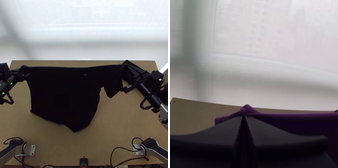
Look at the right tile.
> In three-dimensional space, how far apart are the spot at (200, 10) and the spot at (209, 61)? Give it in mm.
approx 226 mm
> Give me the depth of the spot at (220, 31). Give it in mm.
I'd estimate 428 mm.
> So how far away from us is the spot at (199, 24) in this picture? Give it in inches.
Maybe 15.5 in.
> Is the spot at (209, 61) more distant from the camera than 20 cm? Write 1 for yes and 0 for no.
1
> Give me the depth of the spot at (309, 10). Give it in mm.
Roughly 400 mm from the viewpoint.
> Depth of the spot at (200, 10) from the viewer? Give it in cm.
36.1 cm from the camera.
